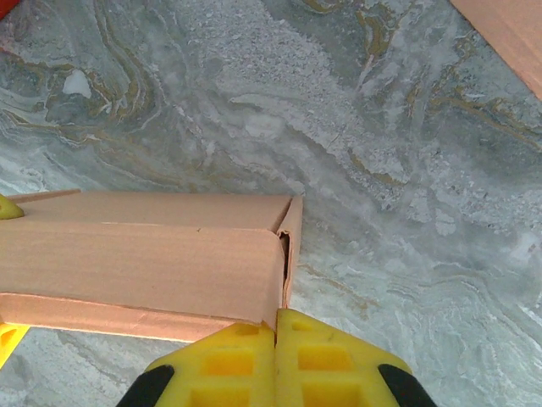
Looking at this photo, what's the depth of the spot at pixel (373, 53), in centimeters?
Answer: It's about 19.6 centimeters away.
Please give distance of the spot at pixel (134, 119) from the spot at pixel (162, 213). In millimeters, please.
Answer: 110 millimeters or so.
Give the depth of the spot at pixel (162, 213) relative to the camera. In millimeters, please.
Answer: It's roughly 141 millimeters from the lens.
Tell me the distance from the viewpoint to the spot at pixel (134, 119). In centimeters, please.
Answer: The depth is 22.1 centimeters.
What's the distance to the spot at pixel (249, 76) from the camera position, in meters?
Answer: Roughly 0.208 meters.
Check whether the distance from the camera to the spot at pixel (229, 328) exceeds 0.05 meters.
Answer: Yep
